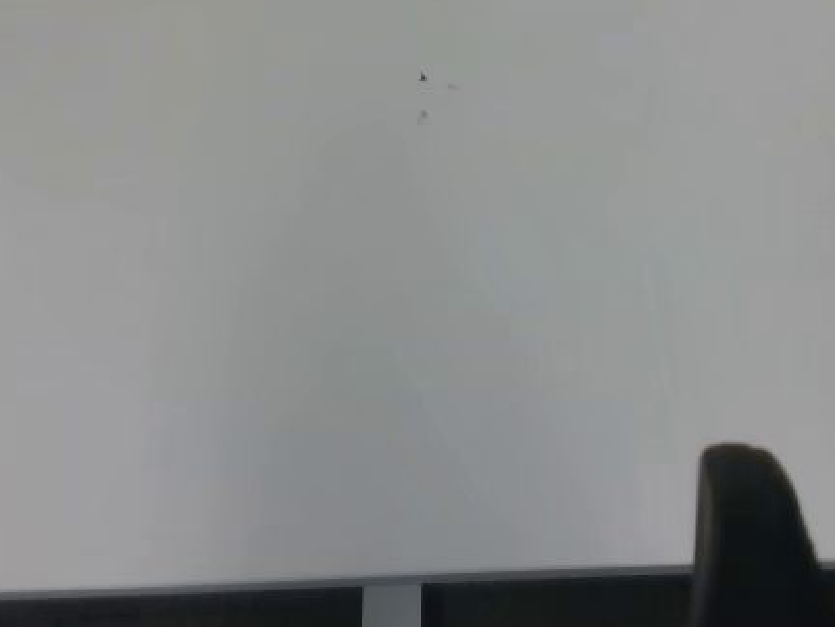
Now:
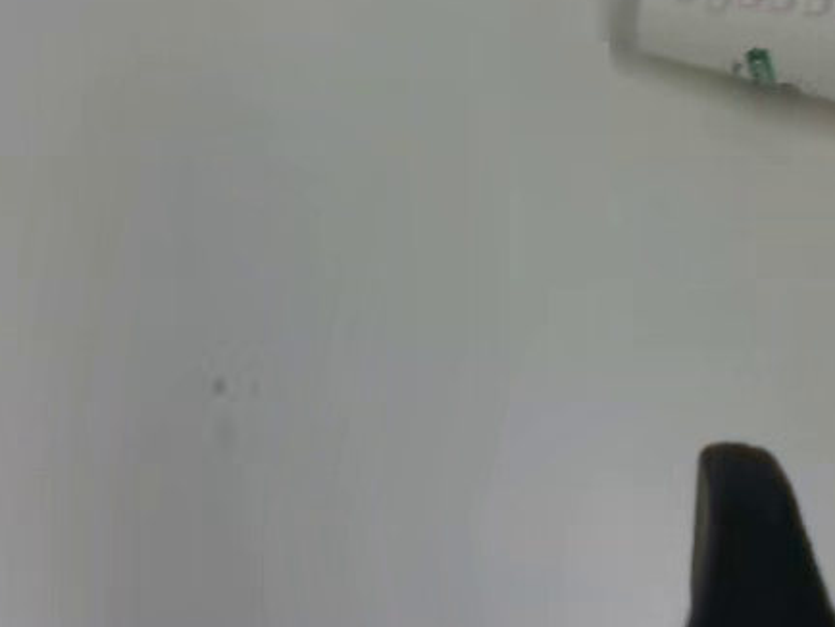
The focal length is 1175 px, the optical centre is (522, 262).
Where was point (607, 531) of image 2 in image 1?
[742, 270]
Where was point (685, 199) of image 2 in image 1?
out of view
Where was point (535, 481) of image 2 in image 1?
[684, 218]
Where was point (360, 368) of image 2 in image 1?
[544, 101]
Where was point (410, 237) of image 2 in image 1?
[608, 6]
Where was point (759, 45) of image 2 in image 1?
out of view
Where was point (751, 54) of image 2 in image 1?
out of view
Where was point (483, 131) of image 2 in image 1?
out of view
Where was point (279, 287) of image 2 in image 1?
[486, 26]
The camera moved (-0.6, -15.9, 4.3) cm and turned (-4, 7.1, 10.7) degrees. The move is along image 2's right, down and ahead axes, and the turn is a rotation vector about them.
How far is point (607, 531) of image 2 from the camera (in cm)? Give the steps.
Match in image 1: (742, 270)
Lens distortion: small
With the camera's turn undone = (742, 270) rotated by (4, -7.1, -10.7) degrees = (585, 162)
Disparity in y = 162 - 531 = -369 px
Pixels from centre = 162 - 262 = -100 px
Depth = (focal length · move down - pixels from centre · move ahead) / disparity = (1175 · (-15.9) - (-100) · 4.3) / (-369) = (-18682.5 - (-430)) / (-369) = -18252.5 / (-369) = 49.5 cm
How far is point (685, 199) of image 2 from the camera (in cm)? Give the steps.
Match in image 1: out of view, so can't triangulate
Depth by eye ≈ 55.4 cm
